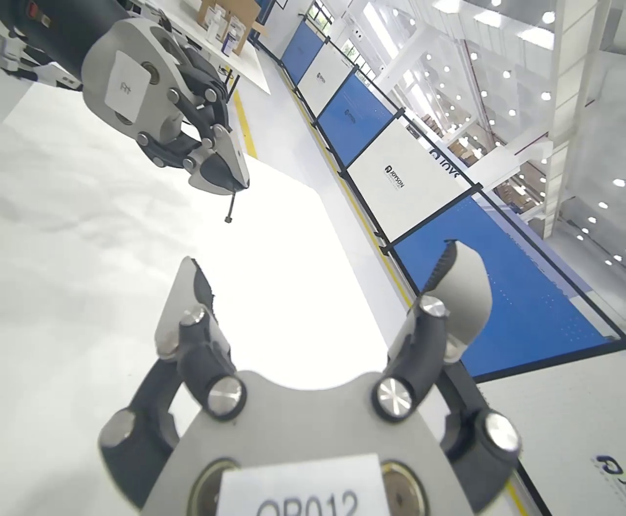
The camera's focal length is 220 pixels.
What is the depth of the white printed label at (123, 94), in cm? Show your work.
Real size ≈ 4.4 cm
Opposite edges: (118, 113), (134, 61)
Size in the image = sqrt((134 - 118)^2 + (113 - 61)^2) = 54 px
Distance from the camera = focal length * real size / size in the image = 220 * 4.4 / 54 = 17.9 cm
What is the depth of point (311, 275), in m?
0.451
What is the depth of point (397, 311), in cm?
201.9
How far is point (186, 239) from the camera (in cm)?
30.9
